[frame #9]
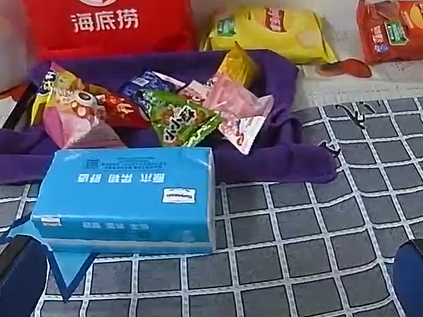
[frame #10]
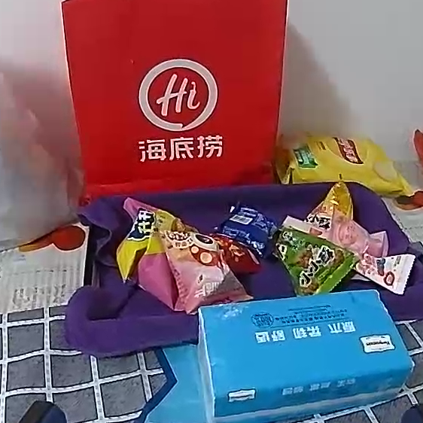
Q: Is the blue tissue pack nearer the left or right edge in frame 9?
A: left
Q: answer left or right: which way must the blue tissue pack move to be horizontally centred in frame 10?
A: left
